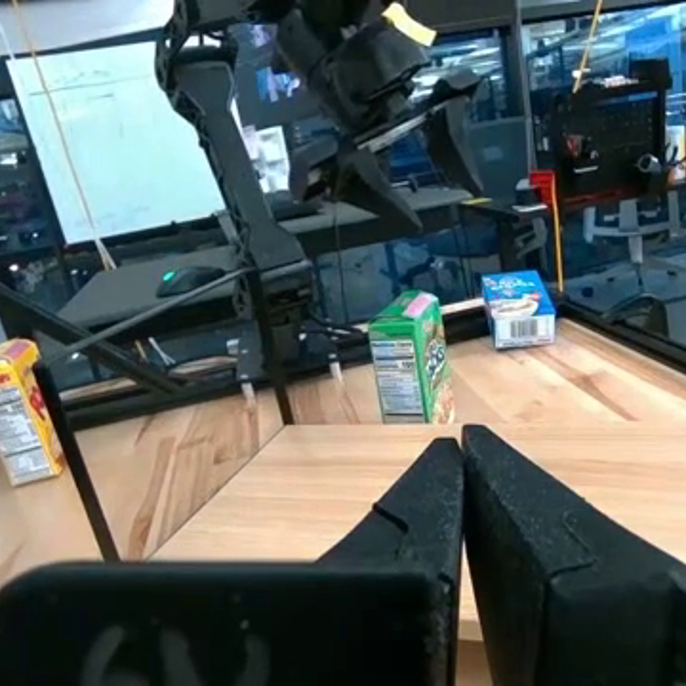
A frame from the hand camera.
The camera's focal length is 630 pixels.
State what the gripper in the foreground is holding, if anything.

nothing, it is empty

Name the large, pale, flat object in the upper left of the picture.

a whiteboard

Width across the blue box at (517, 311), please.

~74 mm.

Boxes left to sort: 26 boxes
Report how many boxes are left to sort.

26 boxes

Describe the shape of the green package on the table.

rectangular box

